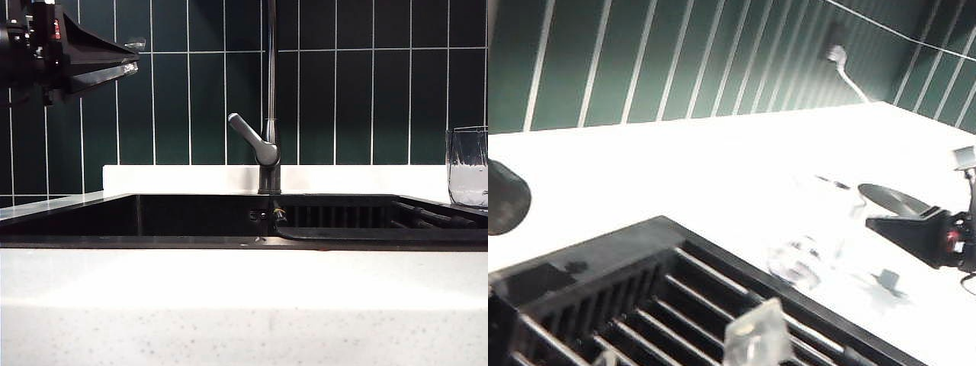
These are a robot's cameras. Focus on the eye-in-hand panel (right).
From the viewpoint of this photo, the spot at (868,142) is 138.1cm away.
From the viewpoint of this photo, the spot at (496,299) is 36.2cm away.
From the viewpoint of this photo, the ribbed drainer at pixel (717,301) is 51.7cm away.
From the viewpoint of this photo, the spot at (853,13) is 124.5cm away.
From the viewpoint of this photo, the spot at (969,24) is 183.6cm away.
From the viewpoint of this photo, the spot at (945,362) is 49.4cm away.
